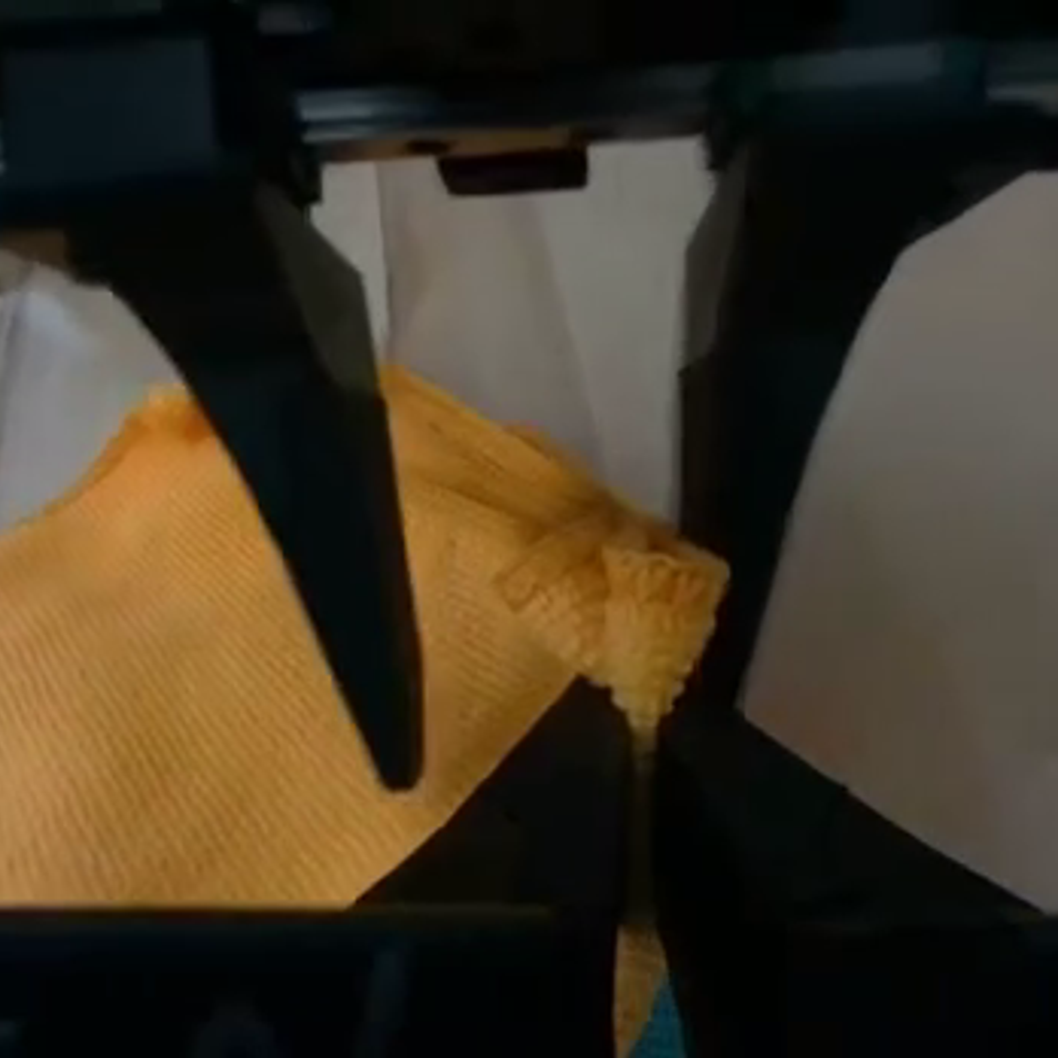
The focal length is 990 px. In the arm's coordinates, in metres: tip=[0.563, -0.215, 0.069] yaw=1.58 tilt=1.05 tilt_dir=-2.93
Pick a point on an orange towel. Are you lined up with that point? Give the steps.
Orange towel: pixel (627, 621)
Spot straight below the gripper: (757, 904)
Error right in the picture ≈ 0.000 m
Error up in the picture ≈ 0.007 m
Picture right, in the arm's axes = (cos(yaw), sin(yaw)) = (cos(1.58), sin(1.58)) = (-0.009, 1.000)
Picture up, in the arm's axes = (-sin(yaw), cos(yaw)) = (-1.000, -0.009)
Move = error right × picture right + error up × picture up = 0.000 × (-0.009, 1.000) + 0.007 × (-1.000, -0.009) = (-0.007, 0.000) m
Goal = tip + move = (0.563, -0.215) + (-0.007, 0.000) = (0.556, -0.215) m
Length of the move = √((-0.007)² + 0.000²) = 0.007 m
Lined up (within 0.02 m)? 0.007 < 0.02, so yes
